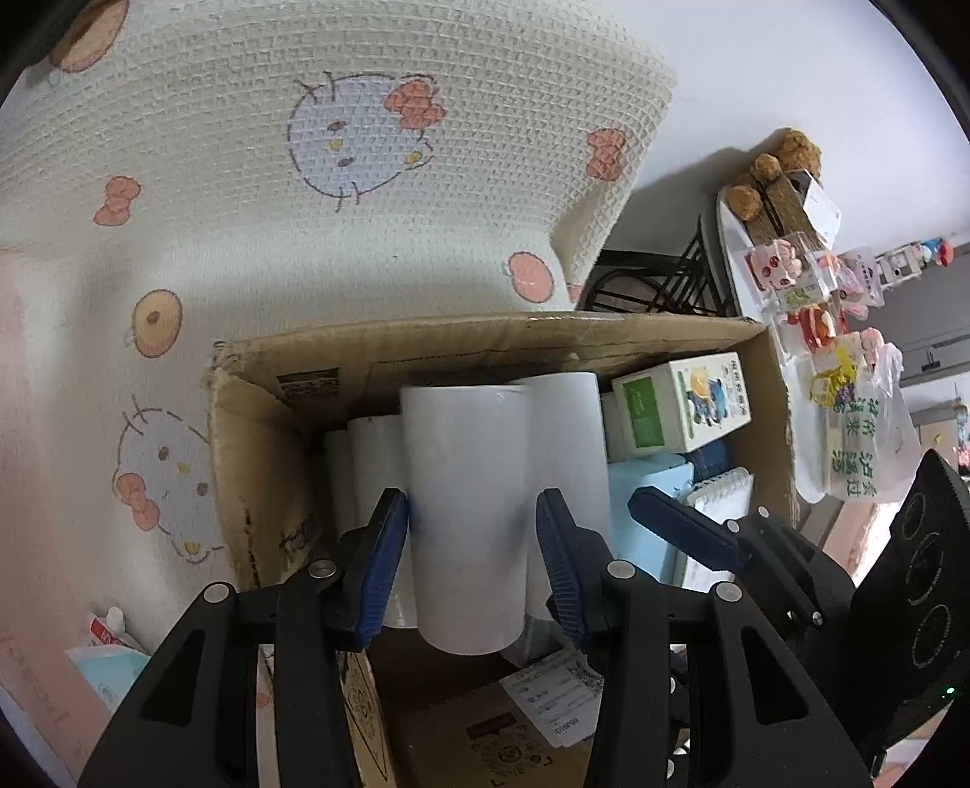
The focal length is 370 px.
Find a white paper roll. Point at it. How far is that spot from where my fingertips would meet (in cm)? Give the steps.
Where the fingertips would meet: pixel (476, 500), depth ≈ 13.1 cm
White paper roll: pixel (462, 433), depth ≈ 10.2 cm
Forward = object depth - fingertip depth = 10.2 - 13.1 = -2.9 cm
Right of the fingertips ≈ -0.4 cm
Down from the fingertips ≈ -2.6 cm
Distance = sqrt(forward^2 + right^2 + down^2) = sqrt((-2.9)^2 + (-0.4)^2 + (-2.6)^2) = 3.9 cm
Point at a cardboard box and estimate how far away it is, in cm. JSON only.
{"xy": [280, 390], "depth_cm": 10.4}
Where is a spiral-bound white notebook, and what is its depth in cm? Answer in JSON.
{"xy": [722, 496], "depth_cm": 18.2}
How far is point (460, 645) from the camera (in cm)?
11.3
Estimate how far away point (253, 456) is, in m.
0.089
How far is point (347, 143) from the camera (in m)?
0.192
